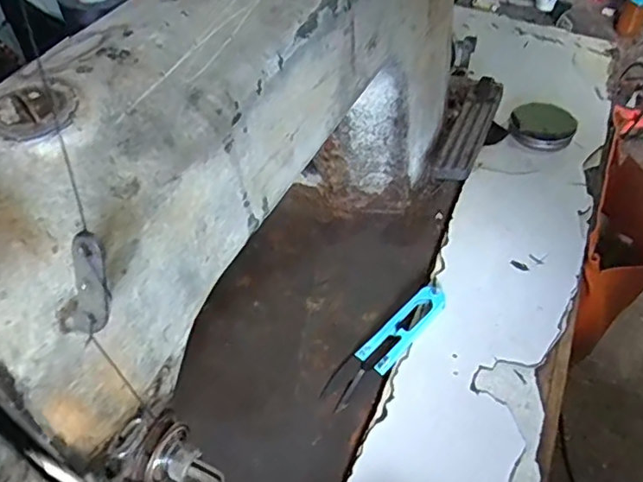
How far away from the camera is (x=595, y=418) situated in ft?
3.590

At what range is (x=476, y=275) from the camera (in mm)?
399

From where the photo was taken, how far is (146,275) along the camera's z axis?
0.164 meters

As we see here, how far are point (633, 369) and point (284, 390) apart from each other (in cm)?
105.9

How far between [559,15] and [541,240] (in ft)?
6.827

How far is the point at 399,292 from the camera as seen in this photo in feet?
1.324

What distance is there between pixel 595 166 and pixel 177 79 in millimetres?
404

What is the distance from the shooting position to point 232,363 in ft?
1.204

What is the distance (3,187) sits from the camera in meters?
0.137

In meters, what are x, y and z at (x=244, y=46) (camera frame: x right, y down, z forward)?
(-0.025, -0.064, 0.194)

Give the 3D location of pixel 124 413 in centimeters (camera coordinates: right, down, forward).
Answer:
(-5.9, 5.1, 17.7)

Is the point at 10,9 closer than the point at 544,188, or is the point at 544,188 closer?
the point at 544,188

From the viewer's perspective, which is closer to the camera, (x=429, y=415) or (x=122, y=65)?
(x=122, y=65)

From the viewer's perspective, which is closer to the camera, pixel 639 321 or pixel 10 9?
pixel 639 321

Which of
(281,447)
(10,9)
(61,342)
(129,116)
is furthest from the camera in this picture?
(10,9)

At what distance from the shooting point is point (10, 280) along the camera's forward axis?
0.122 metres

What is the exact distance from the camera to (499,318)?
1.245 ft

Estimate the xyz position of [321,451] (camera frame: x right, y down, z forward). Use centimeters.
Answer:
(0.0, 11.7, 32.8)

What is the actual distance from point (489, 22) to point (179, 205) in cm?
55.4

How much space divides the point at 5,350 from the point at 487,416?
11.04 inches

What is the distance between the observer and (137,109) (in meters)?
0.164

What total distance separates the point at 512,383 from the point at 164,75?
0.274m

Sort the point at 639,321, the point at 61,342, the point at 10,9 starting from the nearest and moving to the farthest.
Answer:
the point at 61,342, the point at 639,321, the point at 10,9
